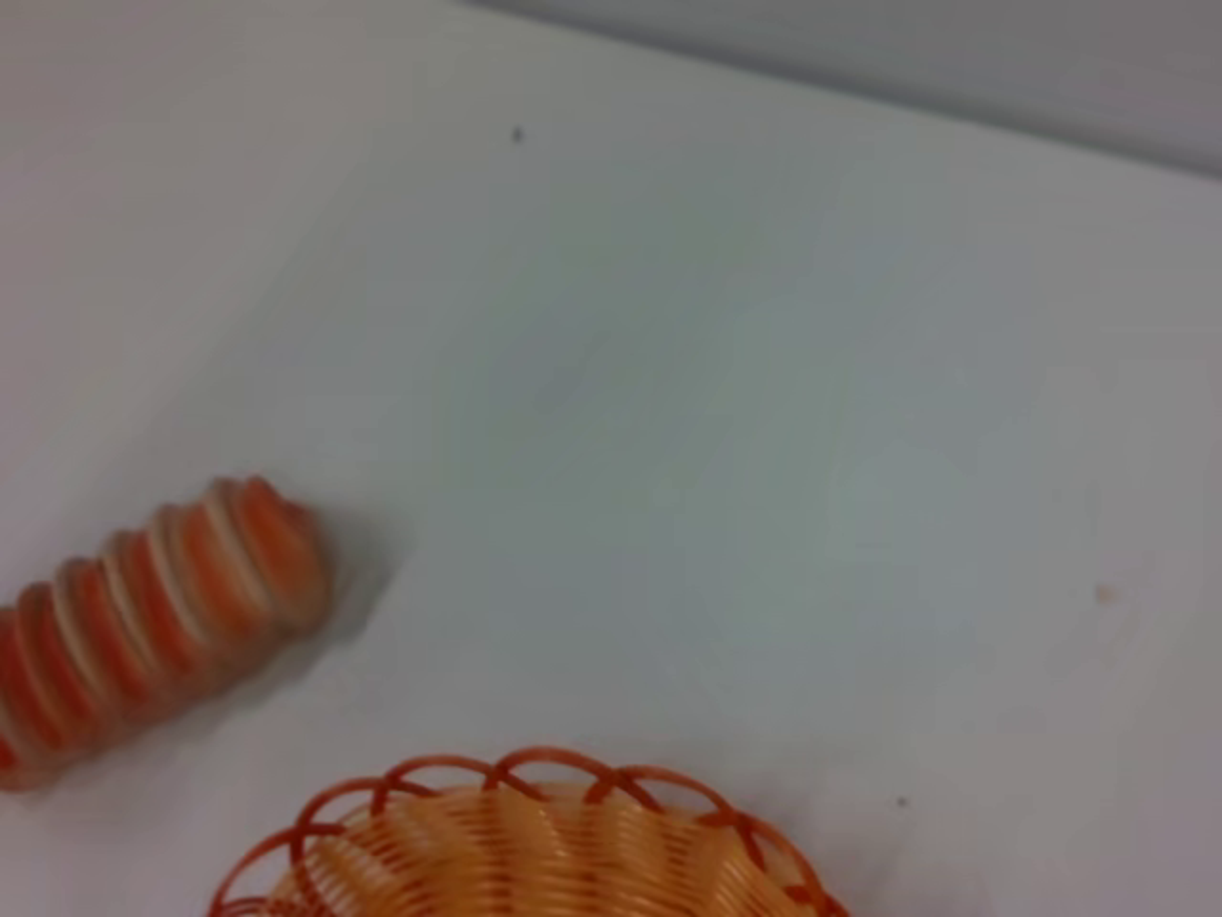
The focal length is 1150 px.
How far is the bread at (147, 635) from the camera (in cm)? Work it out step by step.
Real size ≈ 5.8 cm
Endpoints: (100, 550), (188, 707)
Size in the image = √((188 - 100)² + (707 - 550)²) = 180 px
Depth = focal length · real size / size in the image = 1150 · 5.8 / 180 = 37.1 cm
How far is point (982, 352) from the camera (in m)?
0.363
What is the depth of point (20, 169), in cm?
54.7
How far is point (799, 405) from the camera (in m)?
0.370
